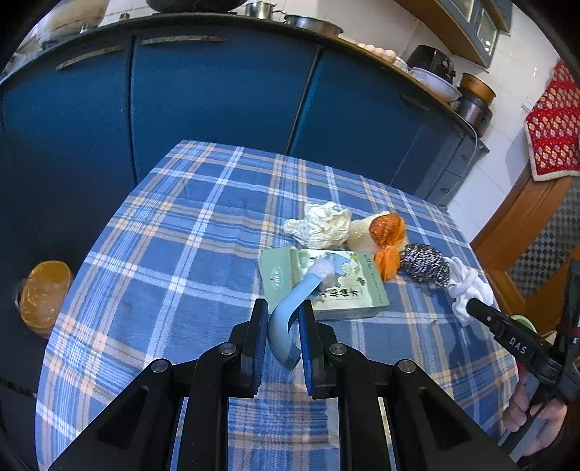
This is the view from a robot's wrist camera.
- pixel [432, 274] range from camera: 0.20 m
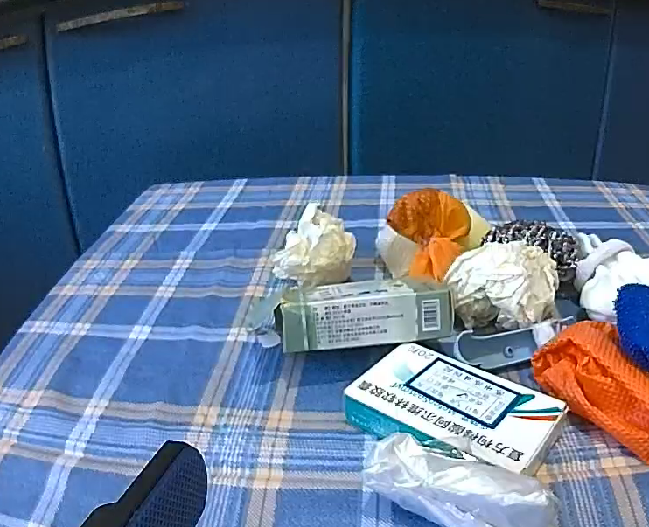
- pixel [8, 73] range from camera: 0.54 m
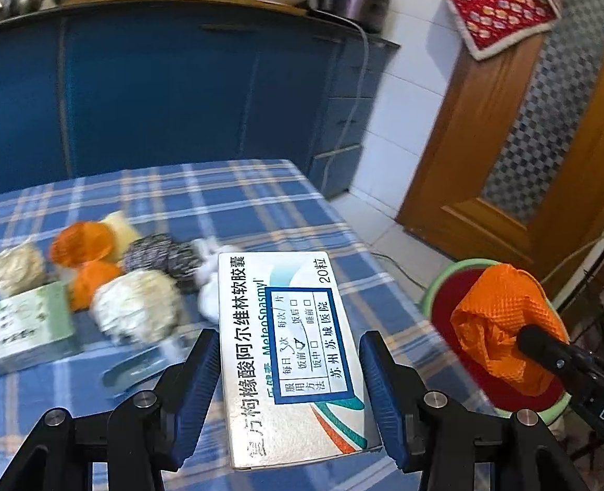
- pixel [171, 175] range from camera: 0.39 m
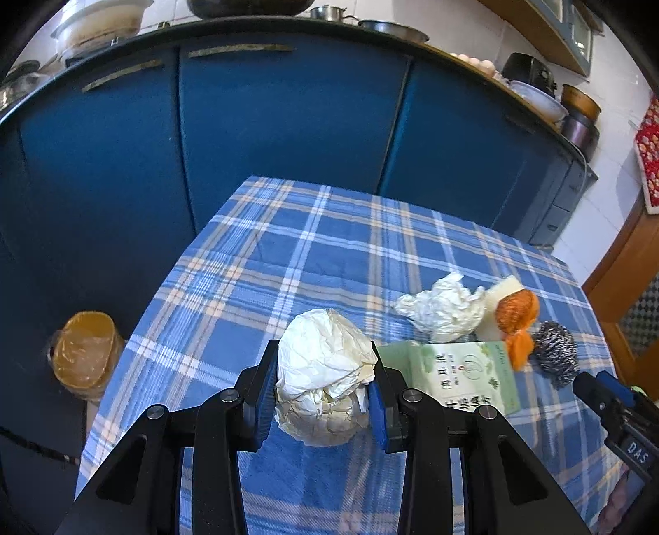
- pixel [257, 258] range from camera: 0.21 m
